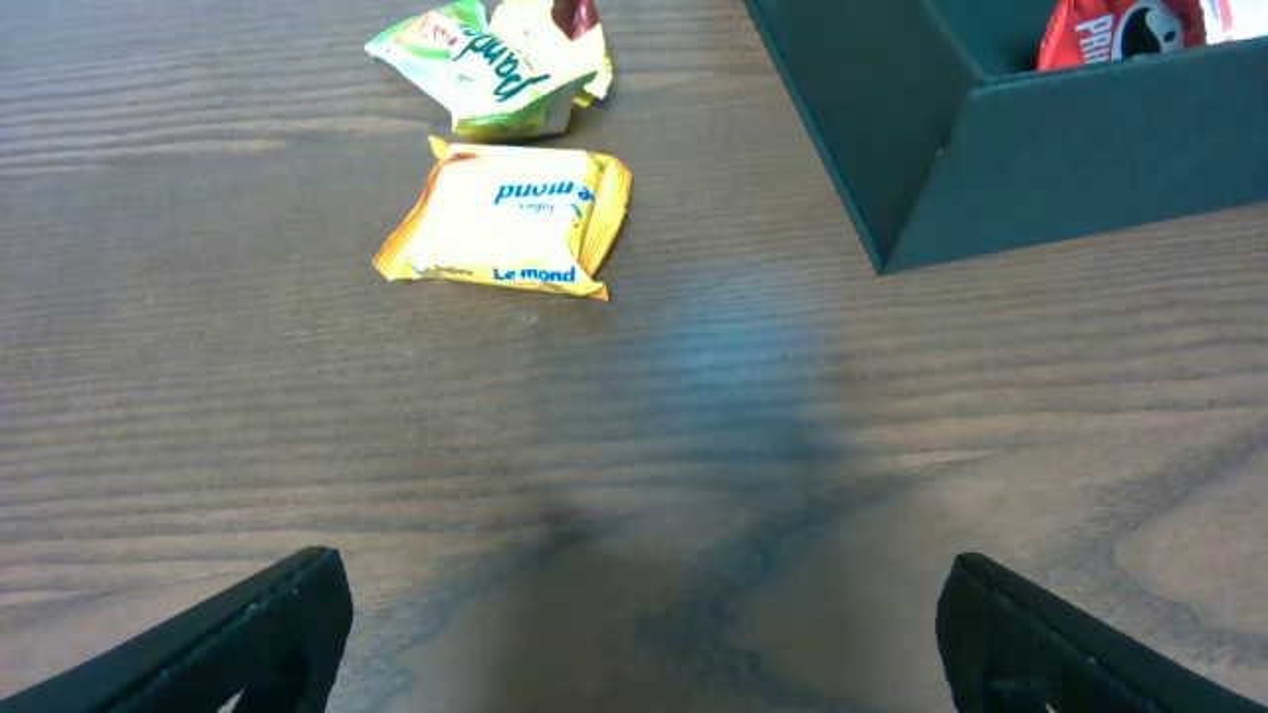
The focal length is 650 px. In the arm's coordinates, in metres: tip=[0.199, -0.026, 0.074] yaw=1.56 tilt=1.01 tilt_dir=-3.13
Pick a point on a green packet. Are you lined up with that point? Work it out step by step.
Green packet: at (504, 82)
Where the gripper would land if it went straight down: (645, 656)
Gap right in the picture ≈ -0.051 m
Gap up in the picture ≈ 0.188 m
Picture right, in the arm's axes = (cos(yaw), sin(yaw)) = (cos(1.56), sin(1.56)) = (0.011, 1.000)
Picture up, in the arm's axes = (-sin(yaw), cos(yaw)) = (-1.000, 0.011)
Move = gap right * picture right + gap up * picture up = -0.051 * (0.011, 1.000) + 0.188 * (-1.000, 0.011) = (-0.189, -0.049) m
New position = tip + move = (0.199, -0.026) + (-0.189, -0.049) = (0.010, -0.075) m
Length of the move = sqrt((-0.189)^2 + (-0.049)^2) = 0.195 m
Lined up (within 0.02 m)? 0.195 >= 0.02, so no
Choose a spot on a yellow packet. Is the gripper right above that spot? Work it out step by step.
Yellow packet: at (512, 220)
Where the gripper would land if it went straight down: (645, 656)
Gap right in the picture ≈ -0.044 m
Gap up in the picture ≈ 0.132 m
Picture right, in the arm's axes = (cos(yaw), sin(yaw)) = (cos(1.56), sin(1.56)) = (0.011, 1.000)
Picture up, in the arm's axes = (-sin(yaw), cos(yaw)) = (-1.000, 0.011)
Move = gap right * picture right + gap up * picture up = -0.044 * (0.011, 1.000) + 0.132 * (-1.000, 0.011) = (-0.132, -0.043) m
New position = tip + move = (0.199, -0.026) + (-0.132, -0.043) = (0.067, -0.069) m
Length of the move = sqrt((-0.132)^2 + (-0.043)^2) = 0.139 m
Lined up (within 0.02 m)? 0.139 >= 0.02, so no
